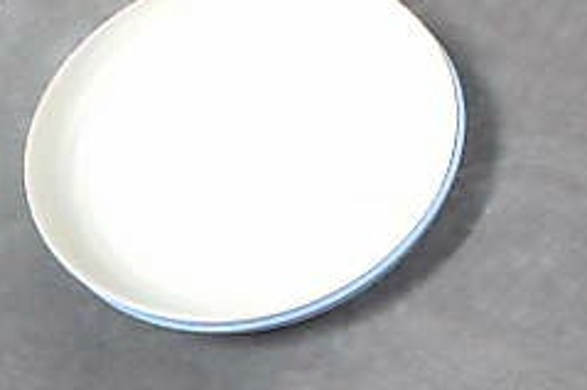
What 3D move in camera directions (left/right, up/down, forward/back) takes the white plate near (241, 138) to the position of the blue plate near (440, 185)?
Right by 3.6 inches, down by 1.1 inches, back by 2.1 inches
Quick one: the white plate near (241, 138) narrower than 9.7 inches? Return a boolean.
True
